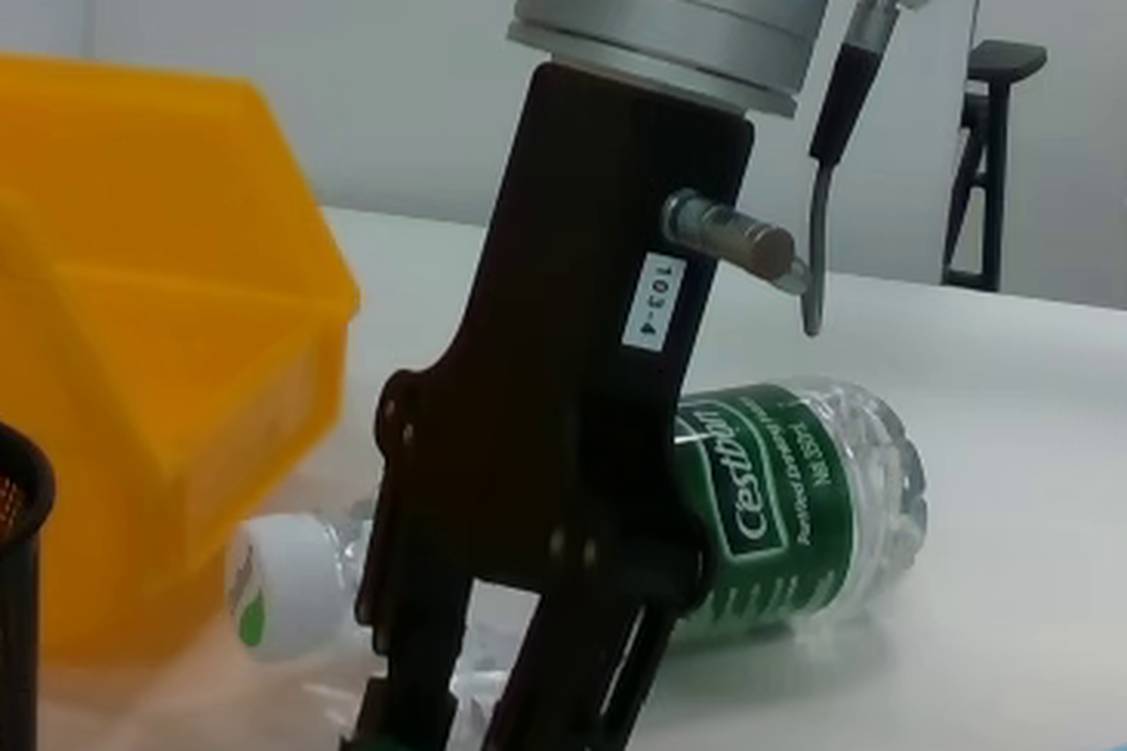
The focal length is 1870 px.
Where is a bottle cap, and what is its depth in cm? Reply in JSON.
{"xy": [284, 580], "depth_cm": 40.8}
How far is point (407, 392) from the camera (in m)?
0.351
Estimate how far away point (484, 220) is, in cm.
85.6
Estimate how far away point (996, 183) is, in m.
2.151
